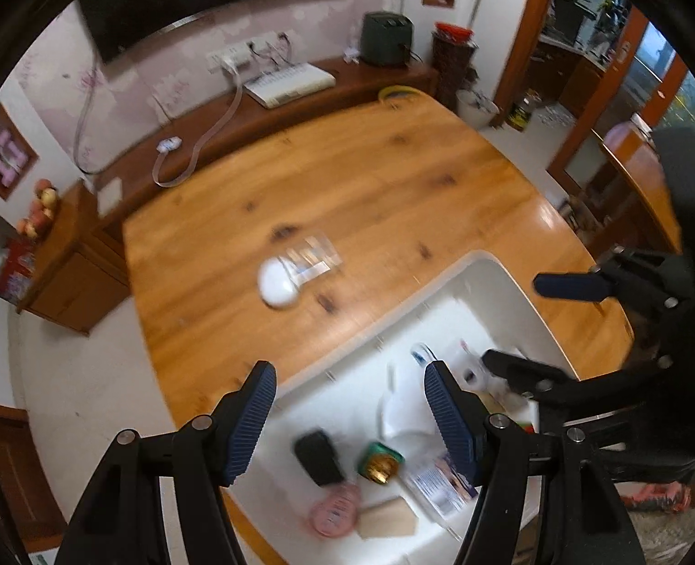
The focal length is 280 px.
camera distance: pixel 372,406 less than pixel 137,291? Answer in JSON. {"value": true}
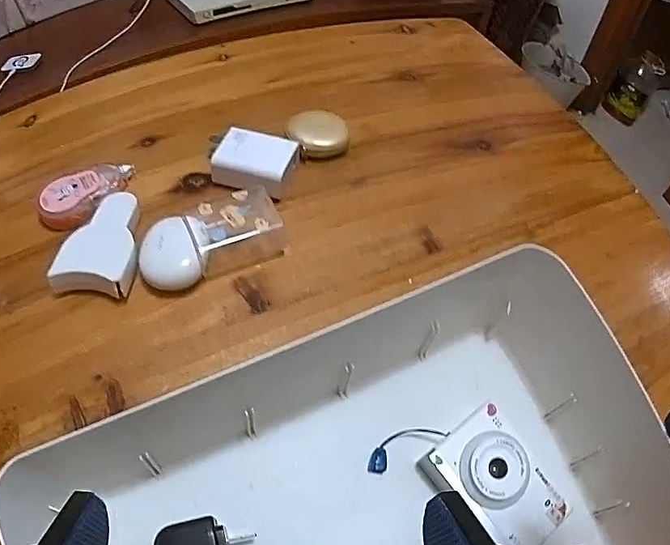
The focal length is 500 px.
camera distance: pixel 642,103 less than pixel 274,1? Answer in JSON. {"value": false}
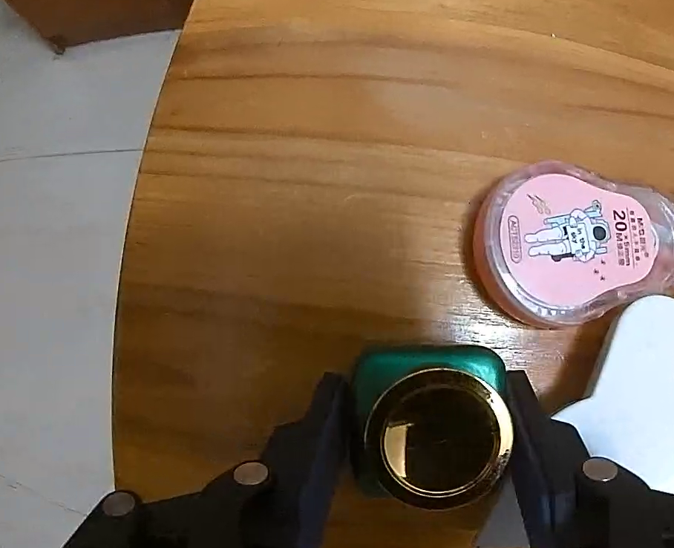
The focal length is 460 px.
camera distance: pixel 551,102 less than pixel 79,241? Answer in JSON. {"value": true}
